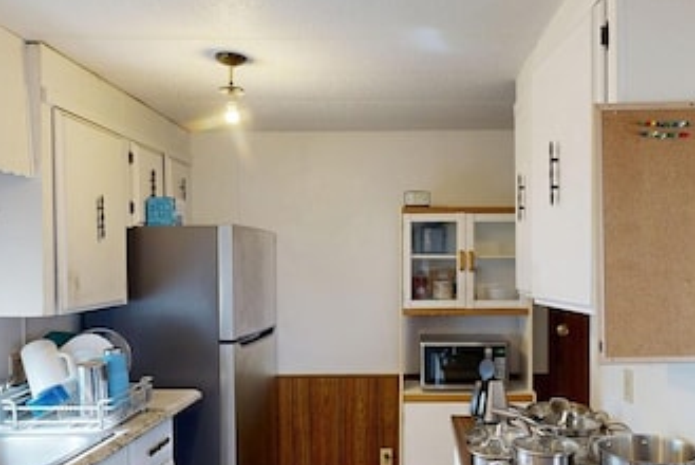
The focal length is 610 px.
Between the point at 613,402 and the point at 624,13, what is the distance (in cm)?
155

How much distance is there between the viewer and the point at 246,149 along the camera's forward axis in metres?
4.03

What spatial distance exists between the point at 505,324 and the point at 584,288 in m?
1.99

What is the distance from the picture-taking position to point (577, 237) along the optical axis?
1744 mm

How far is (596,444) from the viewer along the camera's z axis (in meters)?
1.81

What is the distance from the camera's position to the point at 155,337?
3.02m

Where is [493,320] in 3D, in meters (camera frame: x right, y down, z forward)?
(0.90, 0.54, 3.63)

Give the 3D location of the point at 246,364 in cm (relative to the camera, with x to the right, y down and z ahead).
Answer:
(-51, 68, 316)

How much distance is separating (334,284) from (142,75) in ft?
5.46

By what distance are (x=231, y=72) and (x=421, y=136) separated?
150 cm

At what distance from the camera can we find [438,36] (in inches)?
90.0

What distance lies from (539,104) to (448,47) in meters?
0.43

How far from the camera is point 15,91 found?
2.39m

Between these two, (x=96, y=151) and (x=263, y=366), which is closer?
(x=96, y=151)

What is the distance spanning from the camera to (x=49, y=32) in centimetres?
237

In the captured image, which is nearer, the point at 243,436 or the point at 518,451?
the point at 518,451

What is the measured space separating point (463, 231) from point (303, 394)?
1440mm

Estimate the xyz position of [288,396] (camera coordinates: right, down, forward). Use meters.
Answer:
(-0.36, 1.03, 3.81)

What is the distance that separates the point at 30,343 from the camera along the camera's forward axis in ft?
8.66

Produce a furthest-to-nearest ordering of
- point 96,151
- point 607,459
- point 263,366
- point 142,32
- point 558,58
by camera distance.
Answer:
point 263,366
point 96,151
point 142,32
point 558,58
point 607,459

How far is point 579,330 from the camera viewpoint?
3.14 m

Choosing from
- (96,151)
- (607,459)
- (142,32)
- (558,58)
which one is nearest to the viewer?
(607,459)

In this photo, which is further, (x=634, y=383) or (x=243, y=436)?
(x=243, y=436)
